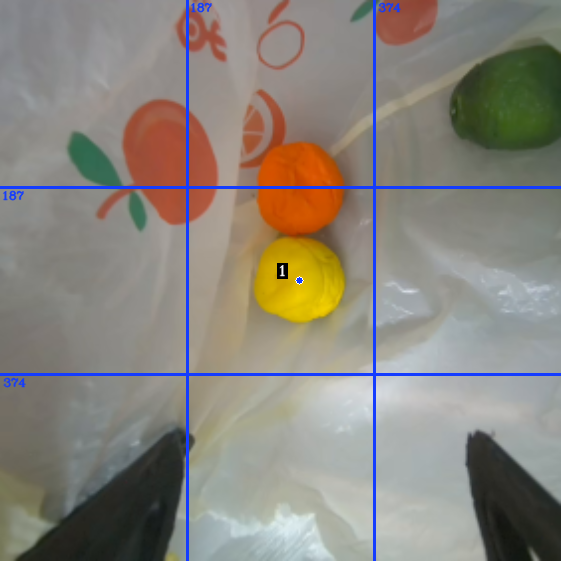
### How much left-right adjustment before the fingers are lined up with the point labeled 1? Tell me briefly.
Something like 17mm left.

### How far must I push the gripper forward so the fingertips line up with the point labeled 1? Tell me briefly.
157mm or so.

